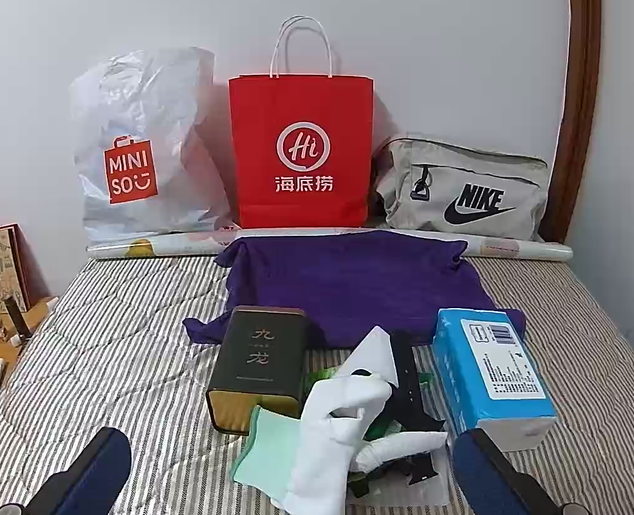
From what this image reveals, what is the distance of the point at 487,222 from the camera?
64.8 centimetres

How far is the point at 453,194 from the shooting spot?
2.106ft

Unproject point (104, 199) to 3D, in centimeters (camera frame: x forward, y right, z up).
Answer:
(55.9, -34.2, 10.6)

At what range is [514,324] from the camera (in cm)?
43.2

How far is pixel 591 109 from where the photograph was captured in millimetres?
661

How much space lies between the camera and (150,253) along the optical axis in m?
0.589

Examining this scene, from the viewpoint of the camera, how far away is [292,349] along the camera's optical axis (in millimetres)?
343

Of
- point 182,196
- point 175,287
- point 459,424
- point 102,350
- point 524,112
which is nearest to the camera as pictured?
point 459,424

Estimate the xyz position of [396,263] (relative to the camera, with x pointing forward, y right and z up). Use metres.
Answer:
(0.588, 0.122, -0.007)

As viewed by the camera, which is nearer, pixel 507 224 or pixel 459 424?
pixel 459 424

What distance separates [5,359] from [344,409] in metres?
0.751

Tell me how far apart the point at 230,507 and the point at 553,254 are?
69.7cm

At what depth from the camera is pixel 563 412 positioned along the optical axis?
35.1 cm

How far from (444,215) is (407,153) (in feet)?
0.411

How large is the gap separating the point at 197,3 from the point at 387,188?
493 mm

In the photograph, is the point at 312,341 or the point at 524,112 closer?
the point at 312,341

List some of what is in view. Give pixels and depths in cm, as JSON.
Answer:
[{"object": "white MINISO bag", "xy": [139, 149], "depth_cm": 53.1}, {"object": "white sock", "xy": [331, 450], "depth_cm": 24.1}, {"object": "striped mattress", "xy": [149, 337], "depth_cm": 43.8}, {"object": "rolled-up sheet", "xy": [519, 248], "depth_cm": 64.3}, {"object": "purple towel", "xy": [355, 287], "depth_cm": 53.7}, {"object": "red paper bag", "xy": [299, 152], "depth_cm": 62.0}]

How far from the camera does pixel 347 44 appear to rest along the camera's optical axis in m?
0.644
